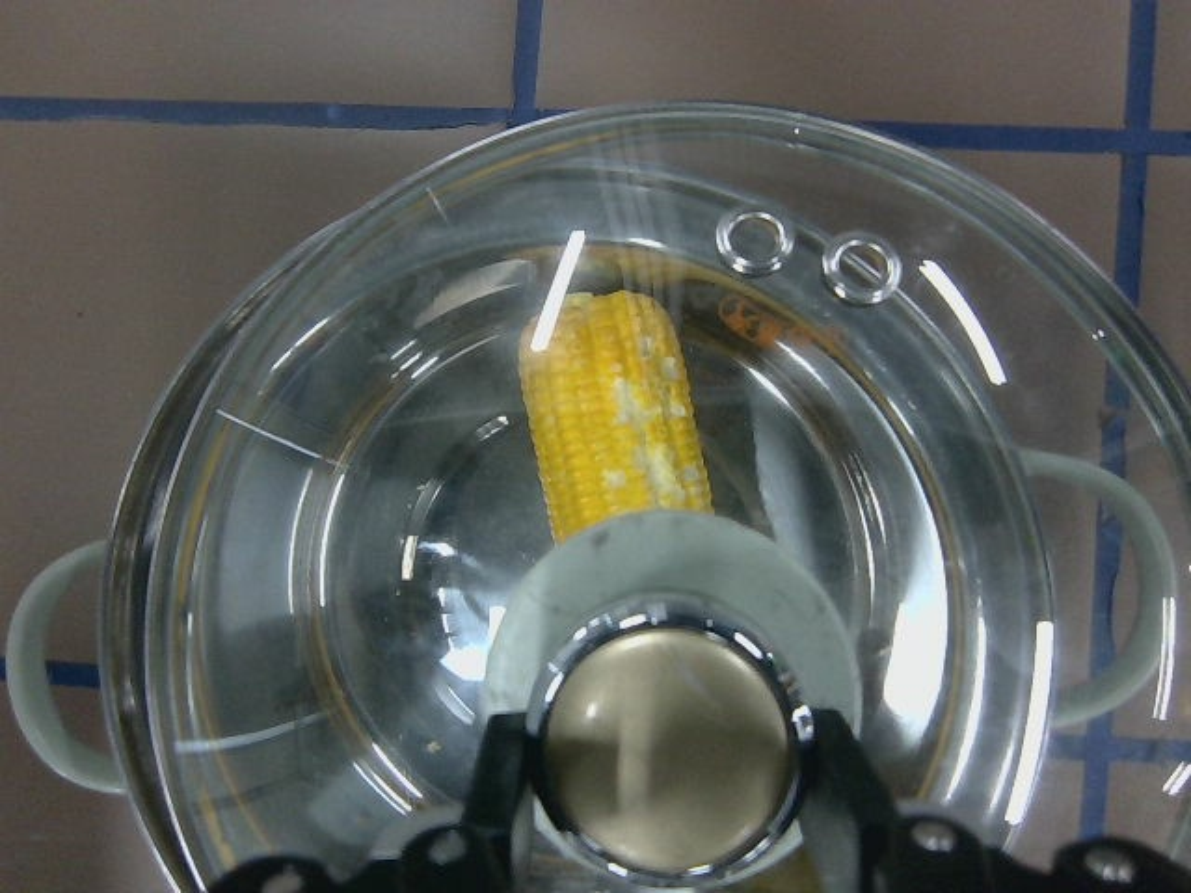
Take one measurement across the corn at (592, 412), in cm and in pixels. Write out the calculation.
True size ≈ 4.9 cm
Opposite edges: (531, 426), (687, 392)
Apparent size = √((687 − 531)² + (426 − 392)²) = 160 px
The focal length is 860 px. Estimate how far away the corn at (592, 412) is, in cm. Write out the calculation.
Depth = focal length × true size / apparent size = 860 × 4.9 / 160 = 26.3 cm
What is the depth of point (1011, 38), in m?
0.337
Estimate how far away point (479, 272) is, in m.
0.224
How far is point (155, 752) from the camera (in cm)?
21.1
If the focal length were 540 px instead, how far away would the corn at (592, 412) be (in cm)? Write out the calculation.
Depth = focal length × true size / apparent size = 540 × 4.9 / 160 = 16.5 cm
